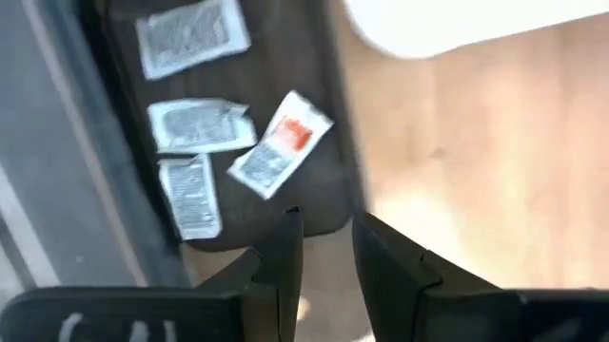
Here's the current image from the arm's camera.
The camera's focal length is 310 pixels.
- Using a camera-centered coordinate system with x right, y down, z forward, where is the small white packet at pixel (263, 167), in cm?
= [-2.6, -0.4, 18.3]
